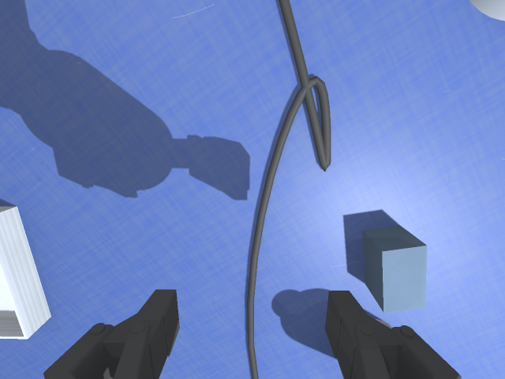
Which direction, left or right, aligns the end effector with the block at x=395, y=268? right
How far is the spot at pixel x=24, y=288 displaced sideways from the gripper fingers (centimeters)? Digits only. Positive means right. -19.9
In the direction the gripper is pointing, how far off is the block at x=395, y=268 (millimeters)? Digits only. 54
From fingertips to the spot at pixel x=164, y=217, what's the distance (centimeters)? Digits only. 11.8
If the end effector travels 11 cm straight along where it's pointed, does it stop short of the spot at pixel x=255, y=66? no
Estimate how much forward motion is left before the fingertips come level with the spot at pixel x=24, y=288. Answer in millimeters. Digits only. 80
